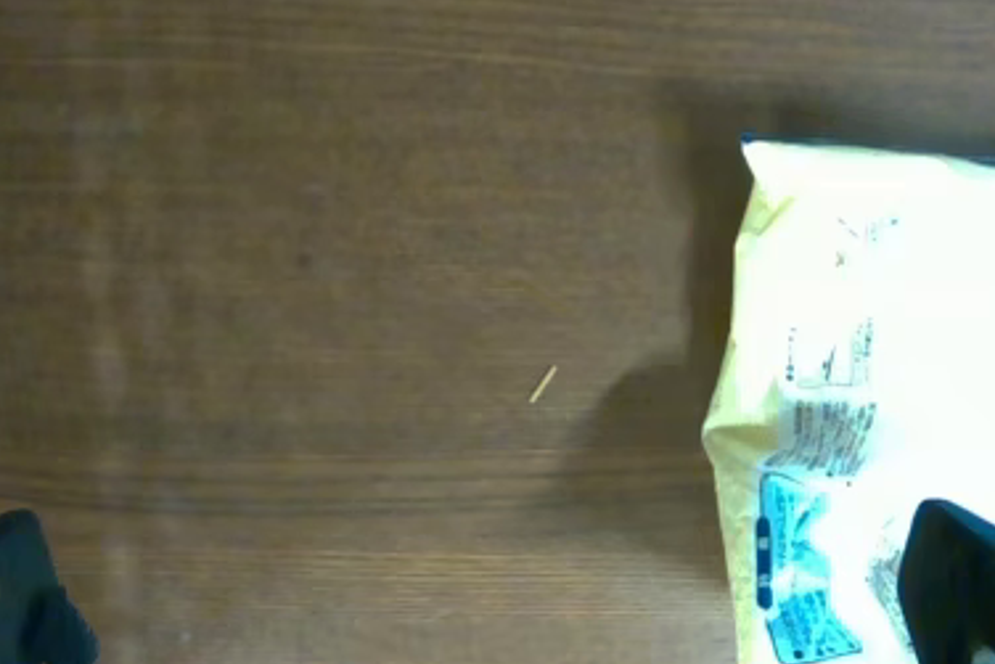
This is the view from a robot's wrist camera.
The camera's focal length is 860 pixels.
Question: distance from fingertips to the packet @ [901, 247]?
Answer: Roughly 9.7 in

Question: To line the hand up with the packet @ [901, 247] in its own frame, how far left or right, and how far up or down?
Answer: Right: 5.6 in, down: 2.2 in

